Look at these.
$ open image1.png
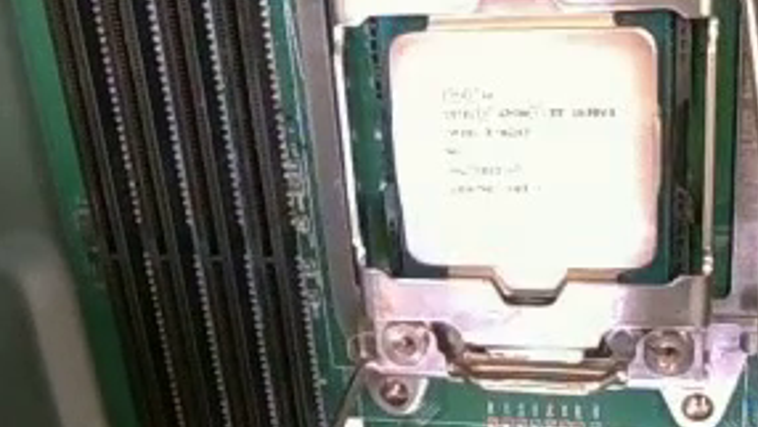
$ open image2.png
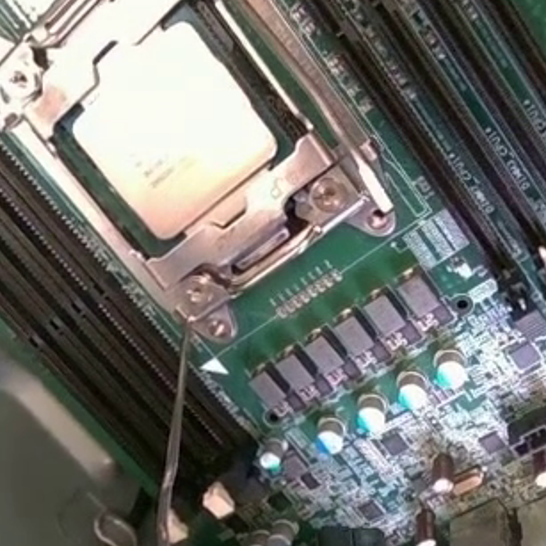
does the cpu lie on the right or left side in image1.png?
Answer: Right
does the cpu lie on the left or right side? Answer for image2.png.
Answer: Left
